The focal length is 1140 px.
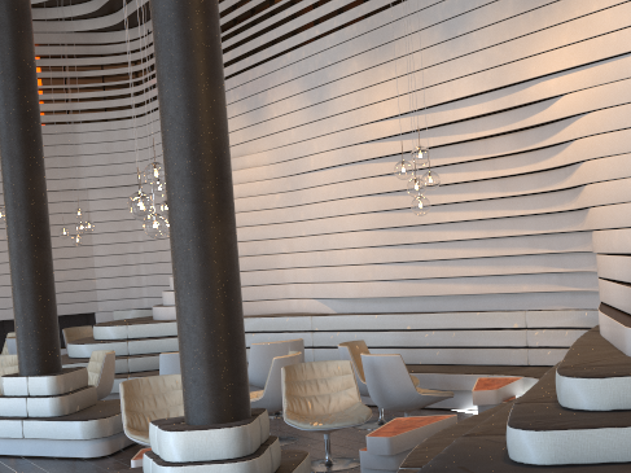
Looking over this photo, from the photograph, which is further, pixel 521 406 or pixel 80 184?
pixel 80 184

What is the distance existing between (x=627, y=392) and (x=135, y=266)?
13.8 meters

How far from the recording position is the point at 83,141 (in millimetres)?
18598

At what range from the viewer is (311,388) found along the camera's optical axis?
8852 mm

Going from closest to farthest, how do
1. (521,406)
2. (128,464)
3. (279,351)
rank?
(521,406)
(128,464)
(279,351)

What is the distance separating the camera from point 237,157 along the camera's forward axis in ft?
47.9

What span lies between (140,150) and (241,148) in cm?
403

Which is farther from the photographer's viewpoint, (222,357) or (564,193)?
(564,193)

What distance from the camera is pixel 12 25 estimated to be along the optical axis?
10360mm

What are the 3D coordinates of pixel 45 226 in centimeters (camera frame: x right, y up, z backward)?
(-240, 9, -1045)

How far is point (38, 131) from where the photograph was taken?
1046cm

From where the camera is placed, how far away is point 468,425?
7596 mm

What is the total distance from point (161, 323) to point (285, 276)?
1594mm

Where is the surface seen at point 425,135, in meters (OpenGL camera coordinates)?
(1.05, 0.96, -10.89)

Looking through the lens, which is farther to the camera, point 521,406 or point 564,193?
point 564,193

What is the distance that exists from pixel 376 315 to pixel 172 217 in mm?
5826

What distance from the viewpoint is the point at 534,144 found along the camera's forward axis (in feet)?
31.3

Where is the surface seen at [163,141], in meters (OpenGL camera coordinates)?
(-0.84, 0.52, -6.47)

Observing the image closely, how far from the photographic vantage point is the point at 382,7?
1135 cm

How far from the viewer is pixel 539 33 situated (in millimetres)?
9067

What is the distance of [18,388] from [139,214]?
10.8 feet

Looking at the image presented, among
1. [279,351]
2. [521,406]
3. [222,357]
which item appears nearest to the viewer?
[521,406]

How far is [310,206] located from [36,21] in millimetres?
7695
